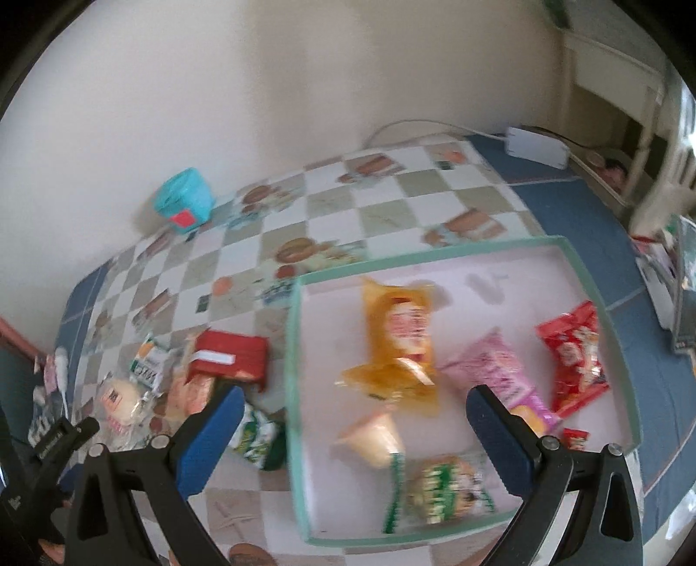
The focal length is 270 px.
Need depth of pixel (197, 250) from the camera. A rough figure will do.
0.36 meters
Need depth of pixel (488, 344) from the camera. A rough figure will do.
0.18 meters
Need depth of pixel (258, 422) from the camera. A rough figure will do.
0.19 meters
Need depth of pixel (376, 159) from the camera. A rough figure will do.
0.38 meters
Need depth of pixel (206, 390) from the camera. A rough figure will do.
0.22 meters
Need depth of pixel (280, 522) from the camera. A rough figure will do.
0.16 meters
